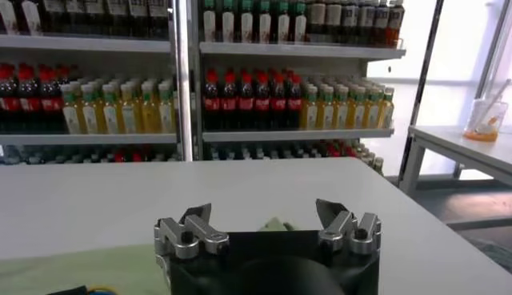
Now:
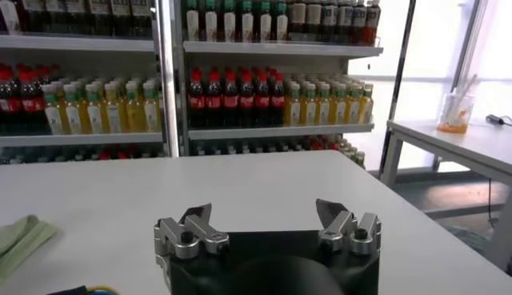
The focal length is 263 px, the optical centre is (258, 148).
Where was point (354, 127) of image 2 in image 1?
[372, 132]
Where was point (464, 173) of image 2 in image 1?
[487, 182]
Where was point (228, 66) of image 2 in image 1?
[244, 67]
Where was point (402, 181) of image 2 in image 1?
[422, 188]
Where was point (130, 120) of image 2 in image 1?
[145, 121]
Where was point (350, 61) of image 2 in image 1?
[369, 63]
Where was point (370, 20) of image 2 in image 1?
[392, 21]
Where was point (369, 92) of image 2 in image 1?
[389, 96]
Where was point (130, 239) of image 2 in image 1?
[139, 250]
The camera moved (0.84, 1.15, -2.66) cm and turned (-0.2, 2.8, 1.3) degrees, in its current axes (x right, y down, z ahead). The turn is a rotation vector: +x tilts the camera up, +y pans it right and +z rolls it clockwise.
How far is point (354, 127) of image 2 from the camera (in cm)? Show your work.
Match in image 1: (372, 132)
Lens distortion: small
With the camera's turn undone = (372, 132) rotated by (0.2, -2.8, -1.3) degrees = (357, 129)
Parallax in x = 357 - 354 = 3 px, too small to triangulate
Estimated depth ≈ 126.8 cm
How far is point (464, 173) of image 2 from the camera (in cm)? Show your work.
Match in image 1: (487, 182)
Lens distortion: small
With the camera's turn undone = (487, 182) rotated by (0.2, -2.8, -1.3) degrees = (466, 175)
Parallax in x = 466 - 464 = 2 px, too small to triangulate
Estimated depth ≈ 233.7 cm
